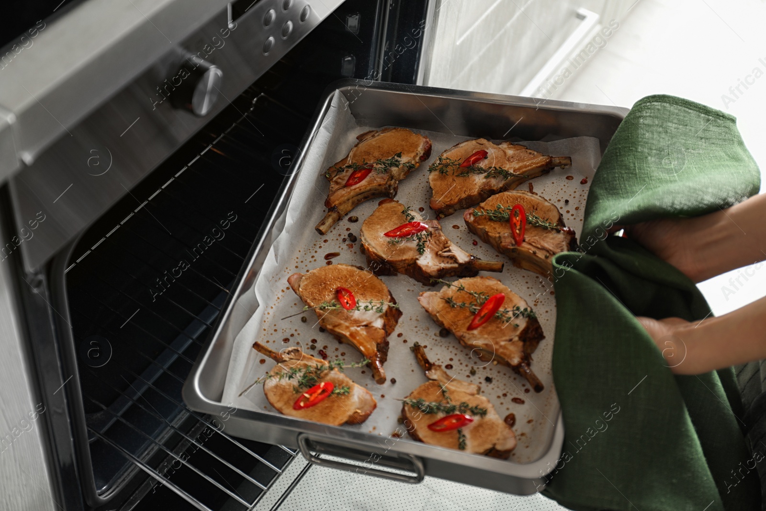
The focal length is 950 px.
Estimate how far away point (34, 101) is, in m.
0.61
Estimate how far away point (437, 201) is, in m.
0.98
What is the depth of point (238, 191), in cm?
100.7
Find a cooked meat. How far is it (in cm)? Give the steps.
Location: (414, 247)
Edge pixels: (362, 229), (501, 270)
Size in pixels = √((501 − 362)² + (270 − 229)²) = 145 px
True size ≈ 14.3 cm
Depth = focal length × true size / size in pixels = 950 × 14.3 / 145 = 93.7 cm
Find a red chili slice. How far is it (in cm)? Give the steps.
Location: (407, 230)
Edge pixels: (383, 234), (427, 225)
Size in pixels = √((427 − 383)² + (234 − 225)²) = 45 px
True size ≈ 4.4 cm
Depth = focal length × true size / size in pixels = 950 × 4.4 / 45 = 92.9 cm
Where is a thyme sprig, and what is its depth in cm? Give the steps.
Location: (358, 307)
Edge pixels: (282, 318), (398, 304)
Size in pixels = √((398 − 282)² + (318 − 304)²) = 117 px
True size ≈ 11.0 cm
Depth = focal length × true size / size in pixels = 950 × 11.0 / 117 = 89.3 cm
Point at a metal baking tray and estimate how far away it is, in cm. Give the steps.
Location: (244, 303)
Edge pixels: (315, 459), (477, 95)
Size in pixels = √((477 − 315)² + (459 − 95)²) = 398 px
True size ≈ 35.6 cm
Depth = focal length × true size / size in pixels = 950 × 35.6 / 398 = 85.0 cm
